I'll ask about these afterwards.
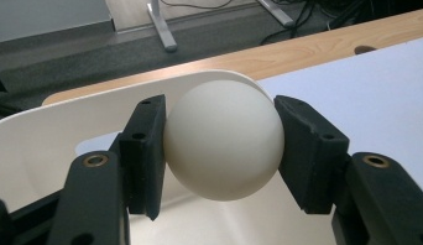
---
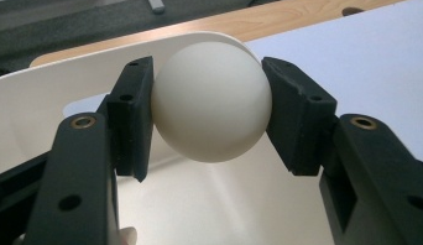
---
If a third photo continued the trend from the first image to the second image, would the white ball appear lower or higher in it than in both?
higher
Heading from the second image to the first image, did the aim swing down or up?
up
